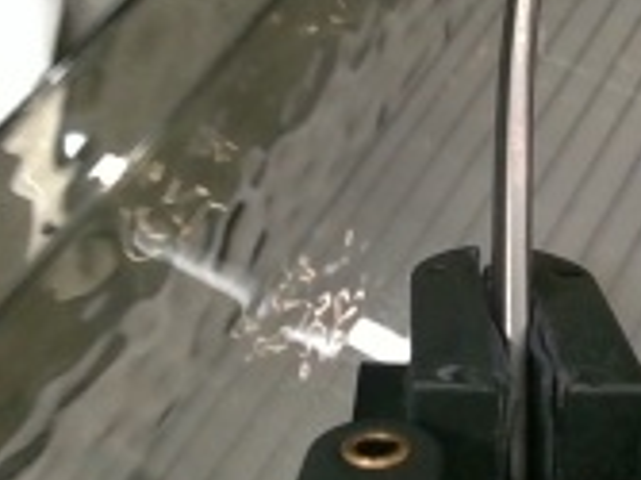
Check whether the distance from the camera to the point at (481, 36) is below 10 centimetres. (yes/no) no
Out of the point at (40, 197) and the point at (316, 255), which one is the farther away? point at (316, 255)
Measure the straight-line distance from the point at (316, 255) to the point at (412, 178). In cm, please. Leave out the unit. 3.4
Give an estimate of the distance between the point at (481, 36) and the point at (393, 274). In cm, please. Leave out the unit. 8.5
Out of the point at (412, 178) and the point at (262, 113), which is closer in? point at (262, 113)
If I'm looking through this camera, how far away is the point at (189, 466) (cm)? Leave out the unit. 20.3
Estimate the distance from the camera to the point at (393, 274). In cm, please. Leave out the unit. 21.8
